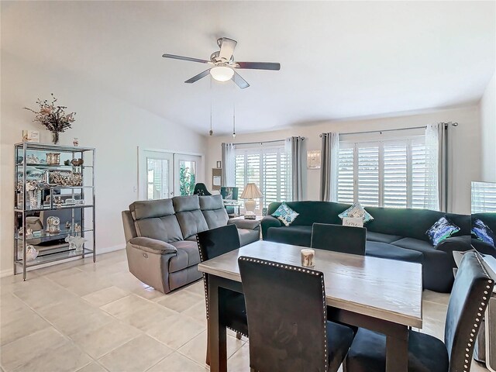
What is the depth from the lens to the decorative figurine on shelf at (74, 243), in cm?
432.0
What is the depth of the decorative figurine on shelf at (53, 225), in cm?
414.5
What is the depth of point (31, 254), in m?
3.818
